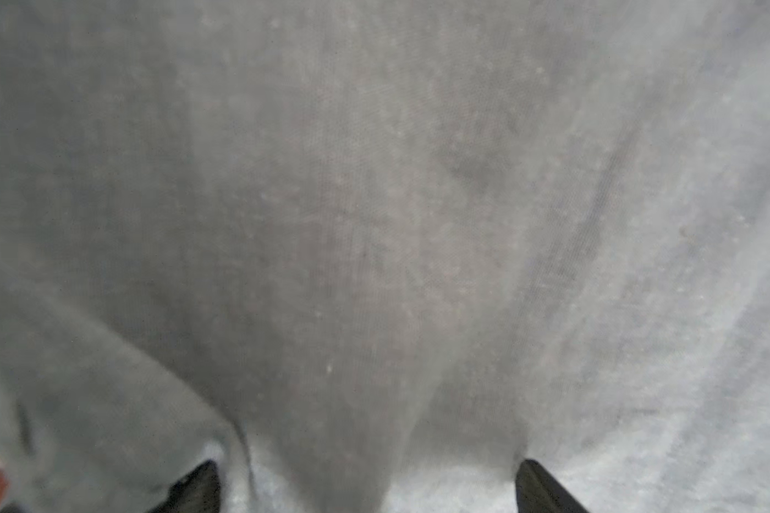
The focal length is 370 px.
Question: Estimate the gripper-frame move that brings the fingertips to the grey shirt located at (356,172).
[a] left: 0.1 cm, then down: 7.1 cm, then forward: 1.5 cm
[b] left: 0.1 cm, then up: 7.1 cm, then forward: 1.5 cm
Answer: [b]

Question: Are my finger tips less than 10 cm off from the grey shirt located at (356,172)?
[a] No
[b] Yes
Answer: [b]

